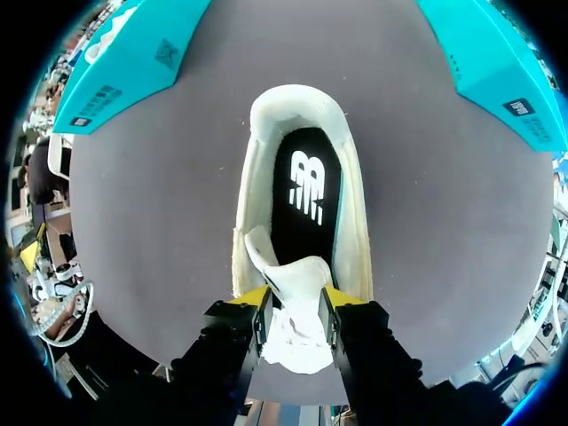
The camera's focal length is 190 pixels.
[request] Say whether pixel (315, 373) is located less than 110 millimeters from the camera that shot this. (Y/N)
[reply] N
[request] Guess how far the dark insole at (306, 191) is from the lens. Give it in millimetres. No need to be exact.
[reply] around 152 millimeters
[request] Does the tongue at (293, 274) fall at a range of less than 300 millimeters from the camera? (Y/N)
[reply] Y
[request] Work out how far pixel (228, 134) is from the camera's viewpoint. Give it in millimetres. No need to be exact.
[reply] around 186 millimeters
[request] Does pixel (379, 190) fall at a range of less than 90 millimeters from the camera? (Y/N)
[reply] N
